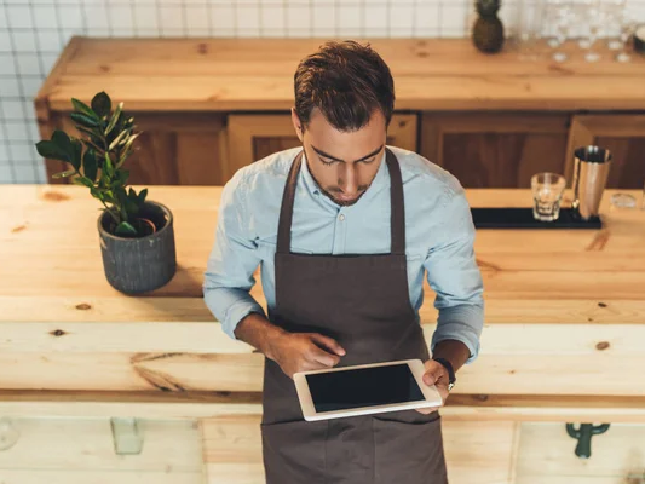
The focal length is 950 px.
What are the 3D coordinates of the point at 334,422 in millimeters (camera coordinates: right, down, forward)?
(25, 380, 1985)

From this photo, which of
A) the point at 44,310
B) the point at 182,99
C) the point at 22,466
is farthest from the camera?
the point at 182,99

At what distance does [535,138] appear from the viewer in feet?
11.4

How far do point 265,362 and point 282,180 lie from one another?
0.43 m

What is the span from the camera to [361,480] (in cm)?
201

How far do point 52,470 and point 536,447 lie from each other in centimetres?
126

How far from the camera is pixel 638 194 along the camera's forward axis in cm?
251

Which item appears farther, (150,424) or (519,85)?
(519,85)

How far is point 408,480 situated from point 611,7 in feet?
7.99

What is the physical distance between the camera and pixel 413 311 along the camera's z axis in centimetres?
197

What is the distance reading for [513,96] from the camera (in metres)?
3.35

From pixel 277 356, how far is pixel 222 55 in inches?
83.5

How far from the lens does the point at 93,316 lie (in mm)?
2056

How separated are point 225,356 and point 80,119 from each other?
2.14ft

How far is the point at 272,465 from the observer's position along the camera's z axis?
2.05 m

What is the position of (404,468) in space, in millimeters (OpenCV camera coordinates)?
(175, 482, 2004)

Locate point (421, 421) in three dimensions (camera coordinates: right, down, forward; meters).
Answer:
(0.21, 0.38, 2.00)

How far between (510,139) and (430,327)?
1614 mm

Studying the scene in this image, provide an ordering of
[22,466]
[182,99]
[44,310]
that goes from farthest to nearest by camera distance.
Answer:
[182,99]
[22,466]
[44,310]

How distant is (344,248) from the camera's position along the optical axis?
1.90m

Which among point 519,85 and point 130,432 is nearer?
point 130,432

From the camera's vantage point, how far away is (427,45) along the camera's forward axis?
12.4 ft

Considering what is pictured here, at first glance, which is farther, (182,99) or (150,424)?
(182,99)
